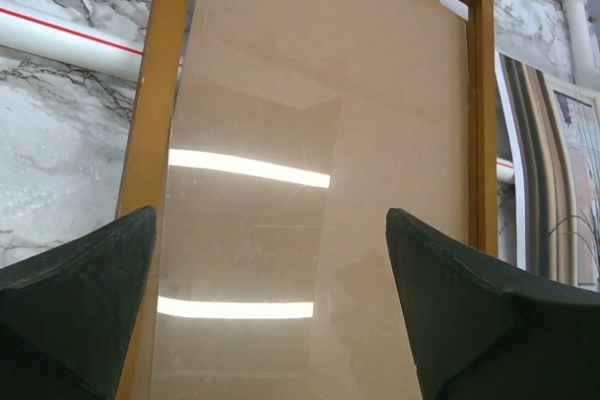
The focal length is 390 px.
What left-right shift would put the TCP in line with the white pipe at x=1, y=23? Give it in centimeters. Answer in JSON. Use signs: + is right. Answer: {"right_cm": -14.8}
